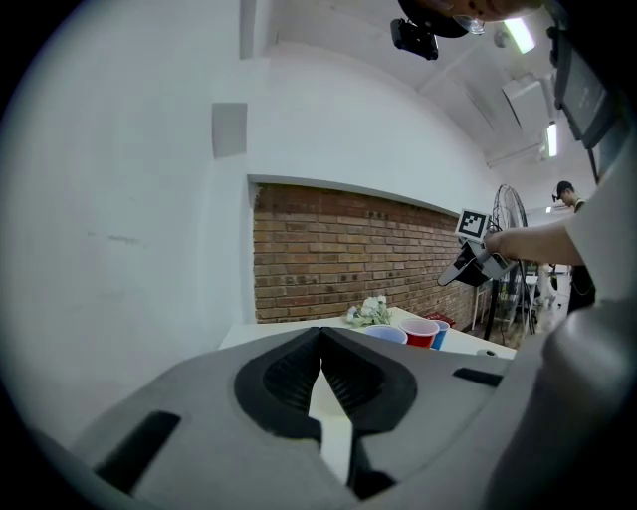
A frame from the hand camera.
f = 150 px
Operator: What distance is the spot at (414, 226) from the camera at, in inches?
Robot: Roughly 42.9 in
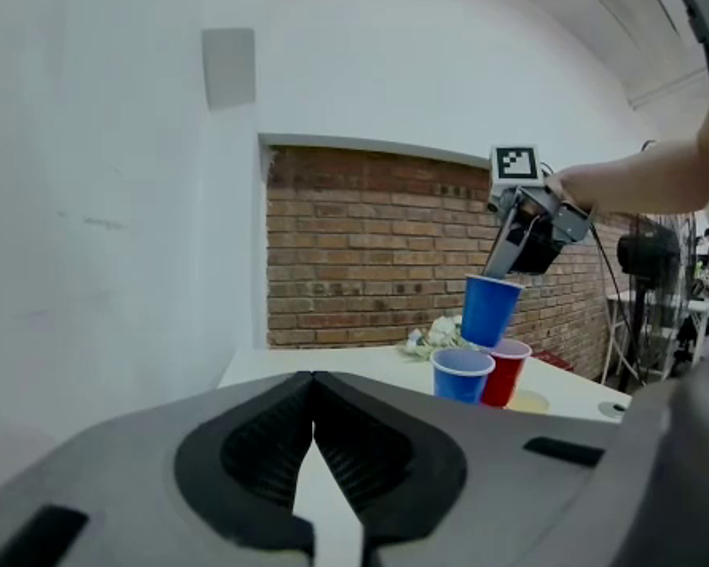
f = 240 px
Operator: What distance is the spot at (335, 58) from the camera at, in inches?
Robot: Roughly 24.9 in
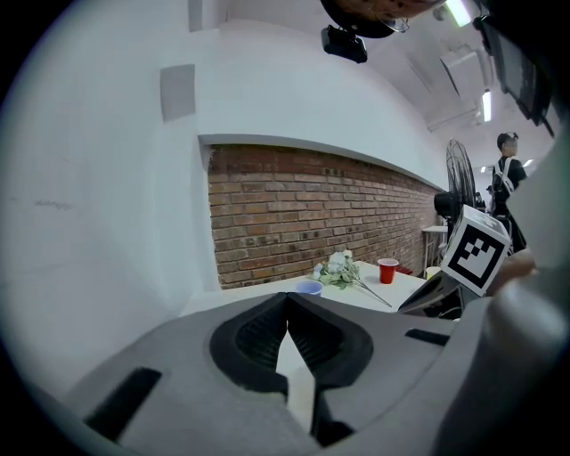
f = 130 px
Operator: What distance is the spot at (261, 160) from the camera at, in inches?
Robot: Roughly 27.8 in
